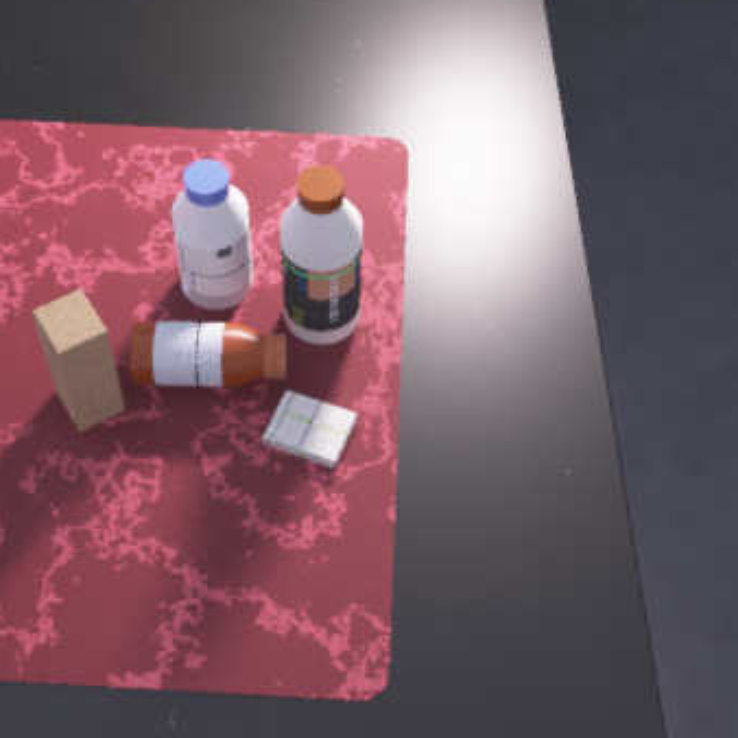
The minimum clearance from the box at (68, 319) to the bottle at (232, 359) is 1 centimeter.
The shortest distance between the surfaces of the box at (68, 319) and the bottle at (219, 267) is 8 centimeters.
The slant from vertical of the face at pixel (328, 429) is 90 degrees.
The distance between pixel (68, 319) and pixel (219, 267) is 12 centimeters.
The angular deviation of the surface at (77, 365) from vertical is 0 degrees.
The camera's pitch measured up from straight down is 34 degrees.
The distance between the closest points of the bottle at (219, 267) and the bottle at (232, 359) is 3 centimeters.
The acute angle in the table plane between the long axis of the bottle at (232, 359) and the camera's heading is 89 degrees.
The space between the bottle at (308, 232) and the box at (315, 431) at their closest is 5 centimeters.
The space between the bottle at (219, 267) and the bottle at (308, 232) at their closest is 3 centimeters.
